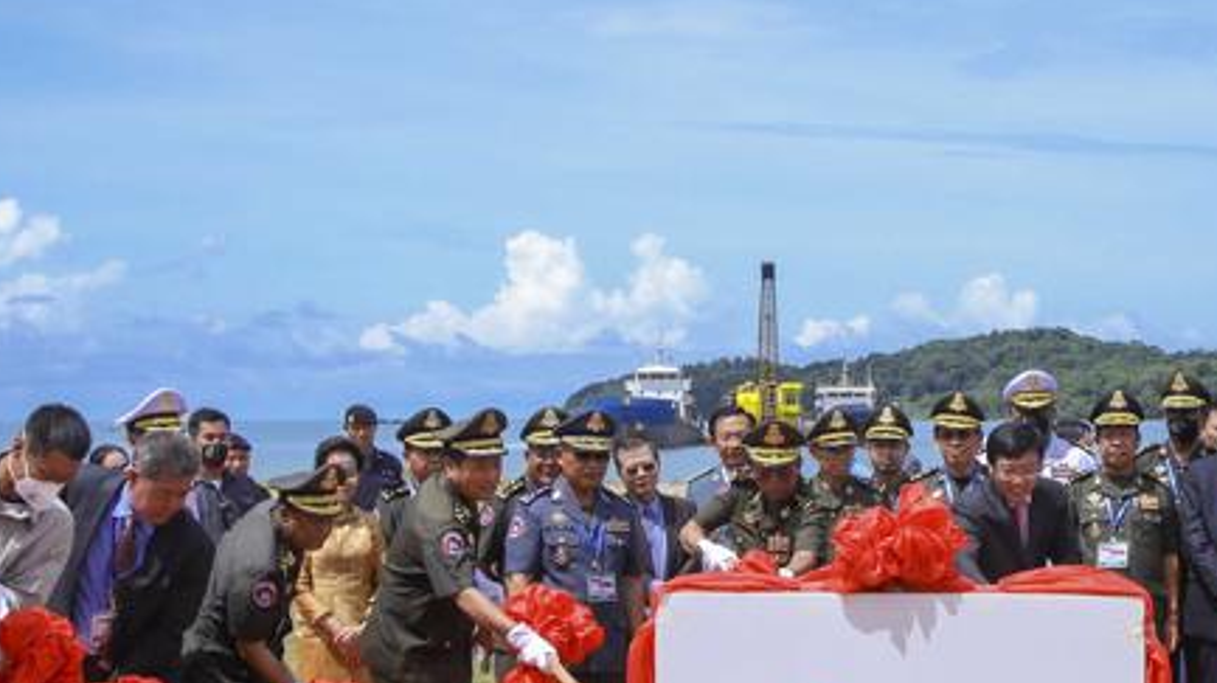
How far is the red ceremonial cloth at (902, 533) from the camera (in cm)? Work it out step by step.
Edges: (809, 574), (966, 574)
Real size ~ 37.4 cm
Apparent size = 966 - 809 = 157 px
Focal length ~ 2080 px
Depth = focal length * real size / apparent size = 2080 * 37.4 / 157 = 495.5 cm
